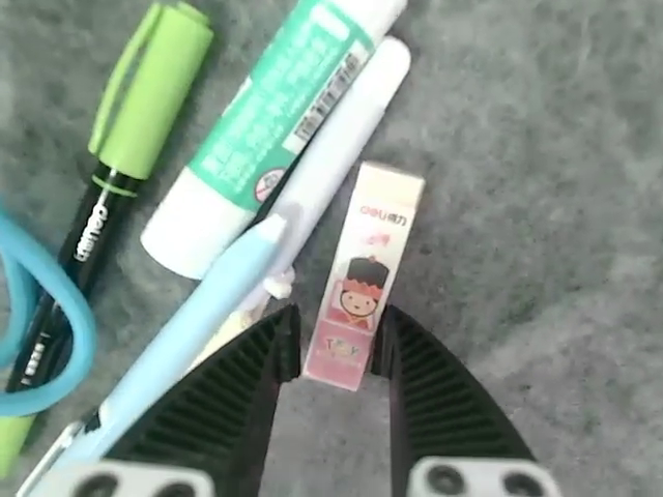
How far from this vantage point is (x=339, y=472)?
149mm

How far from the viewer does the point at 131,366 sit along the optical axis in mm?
138

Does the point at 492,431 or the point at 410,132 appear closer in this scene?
the point at 492,431

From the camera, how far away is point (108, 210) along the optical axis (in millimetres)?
117

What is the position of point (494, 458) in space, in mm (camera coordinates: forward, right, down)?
(80, 26, 35)

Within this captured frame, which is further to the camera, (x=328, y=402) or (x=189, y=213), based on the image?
(x=328, y=402)

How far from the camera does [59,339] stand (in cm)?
12.8

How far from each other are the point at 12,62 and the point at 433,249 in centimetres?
11.9

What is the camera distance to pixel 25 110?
11.9 centimetres

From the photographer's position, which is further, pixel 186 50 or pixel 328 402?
pixel 328 402

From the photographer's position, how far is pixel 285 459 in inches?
5.79

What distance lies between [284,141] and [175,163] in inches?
1.33

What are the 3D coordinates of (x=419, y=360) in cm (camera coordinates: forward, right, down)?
(10.7, 1.8, 2.6)

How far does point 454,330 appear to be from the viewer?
0.14 metres

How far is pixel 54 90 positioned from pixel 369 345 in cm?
10.6

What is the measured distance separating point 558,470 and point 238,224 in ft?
0.42

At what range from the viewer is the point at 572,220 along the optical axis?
0.430 feet

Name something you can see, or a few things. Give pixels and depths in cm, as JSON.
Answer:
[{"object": "small pink eraser box", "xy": [372, 249], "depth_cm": 12.3}, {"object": "glue stick", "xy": [281, 135], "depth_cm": 10.9}]
